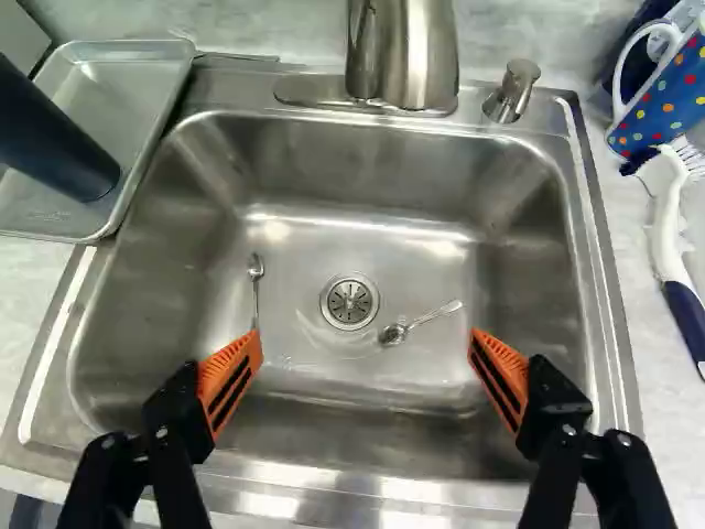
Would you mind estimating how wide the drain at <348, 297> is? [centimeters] 11.0 cm.
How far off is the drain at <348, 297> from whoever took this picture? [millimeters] 502 mm.
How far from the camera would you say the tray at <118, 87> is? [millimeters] 383 mm.
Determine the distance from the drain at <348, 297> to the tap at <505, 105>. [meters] 0.377 m.
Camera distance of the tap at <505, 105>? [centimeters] 34.6 cm.
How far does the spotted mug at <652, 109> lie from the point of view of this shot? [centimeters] 28.6 cm.
